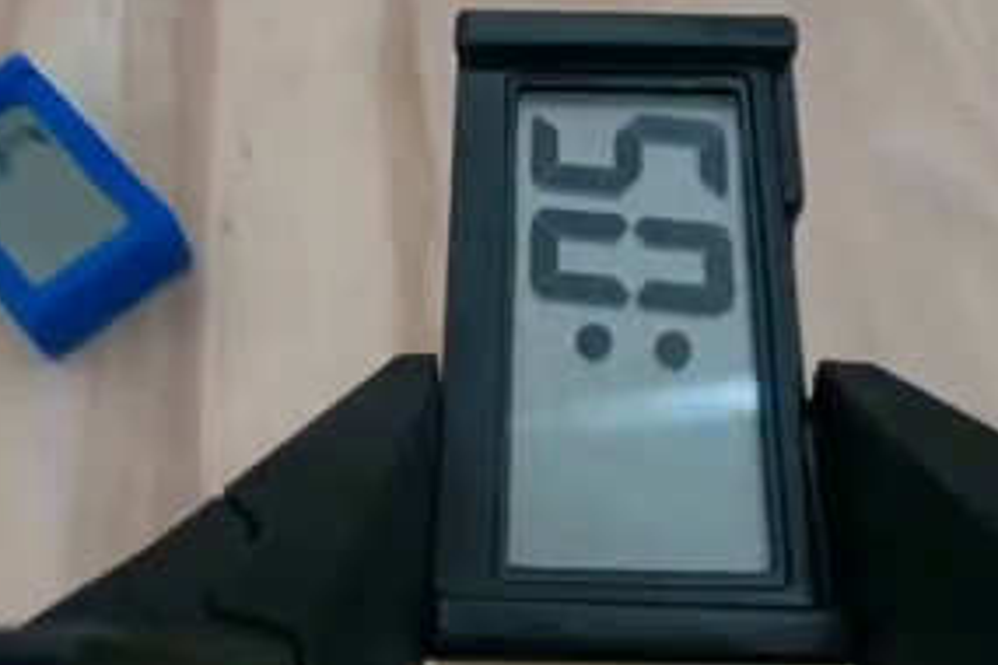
So how long's the grey display at column 632, row 414, in cm? Format: JSON -> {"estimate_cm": 4.1}
I'd like to know the width of the grey display at column 632, row 414. Report lengths in cm. Format: JSON -> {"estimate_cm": 2.0}
Judging from the image, how far is the grey display at column 632, row 414 from the blue block at column 64, row 229, in cm? Format: JSON -> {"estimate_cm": 15.8}
